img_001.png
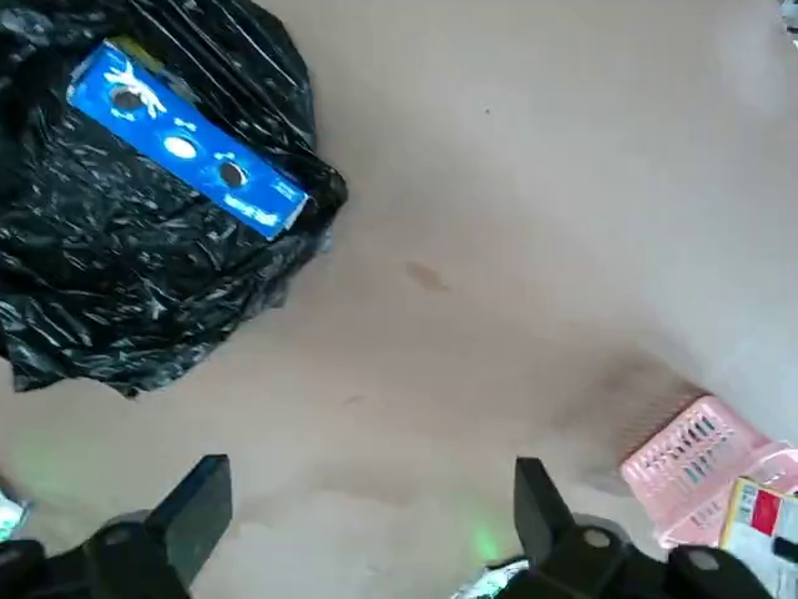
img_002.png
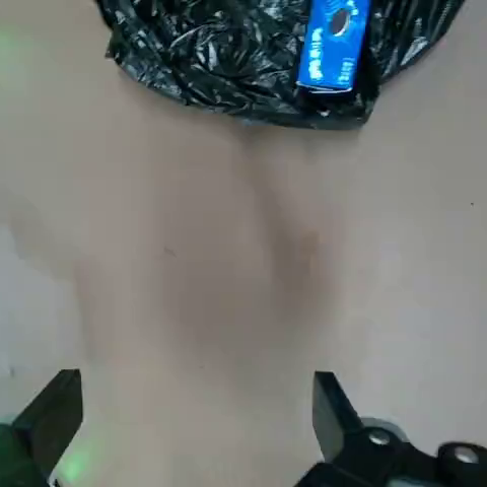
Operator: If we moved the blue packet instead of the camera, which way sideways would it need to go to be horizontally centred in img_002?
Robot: left
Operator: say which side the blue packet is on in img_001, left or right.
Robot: left
